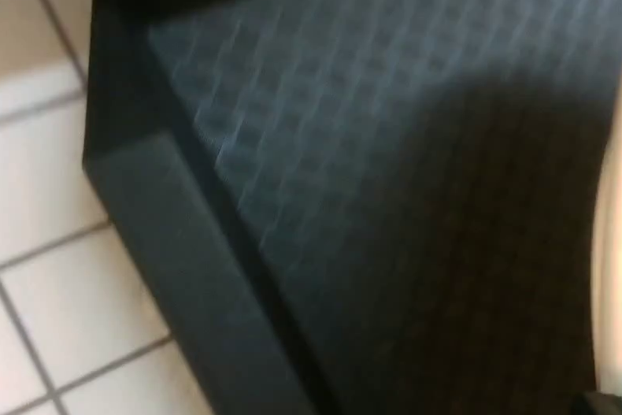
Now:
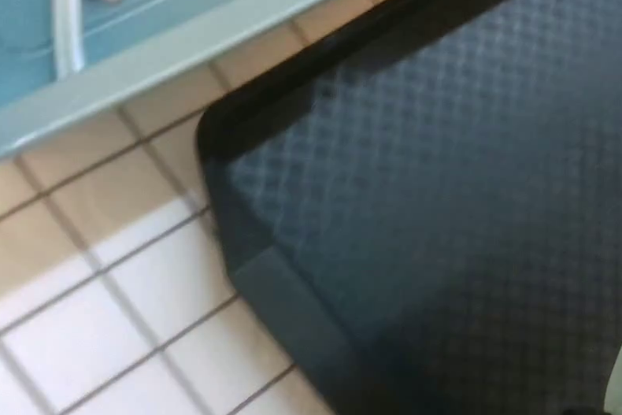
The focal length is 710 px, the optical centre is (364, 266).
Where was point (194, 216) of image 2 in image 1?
[82, 93]
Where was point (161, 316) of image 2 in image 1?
[4, 225]
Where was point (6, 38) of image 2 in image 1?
out of view
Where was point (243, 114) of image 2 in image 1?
out of view
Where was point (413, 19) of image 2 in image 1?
out of view
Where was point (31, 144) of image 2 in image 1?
out of view
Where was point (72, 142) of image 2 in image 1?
out of view
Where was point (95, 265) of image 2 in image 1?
out of view
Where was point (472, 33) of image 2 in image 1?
out of view
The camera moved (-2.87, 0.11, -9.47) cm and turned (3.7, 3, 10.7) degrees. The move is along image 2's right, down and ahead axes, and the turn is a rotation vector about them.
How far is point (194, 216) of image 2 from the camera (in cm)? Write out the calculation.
Same point in image 1: (82, 93)
Lens distortion: small
Corrected for the turn = (82, 93) rotated by (-3.7, -3, -10.7) degrees = (18, 196)
Disparity in x = 18 − 194 = -176 px
Pixels from centre = 18 − 364 = -346 px
Depth = (focal length × move right − pixels from centre × move ahead) / disparity = (710 × (-2.87) − (-346) × (-9.47)) / (-176) = (-2037.7 − 3276.62) / (-176) = -5314.32 / (-176) = 30.2 cm
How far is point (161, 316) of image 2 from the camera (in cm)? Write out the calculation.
Same point in image 1: (4, 225)
Lens distortion: small
Corrected for the turn = (4, 225) rotated by (-3.7, -3, -10.7) degrees = (-42, 343)
Disparity in x = -42 − 161 = -203 px
Pixels from centre = -42 − 364 = -406 px
Depth = (focal length × move right − pixels from centre × move ahead) / disparity = (710 × (-2.87) − (-406) × (-9.47)) / (-203) = (-2037.7 − 3844.82) / (-203) = -5882.52 / (-203) = 29.0 cm
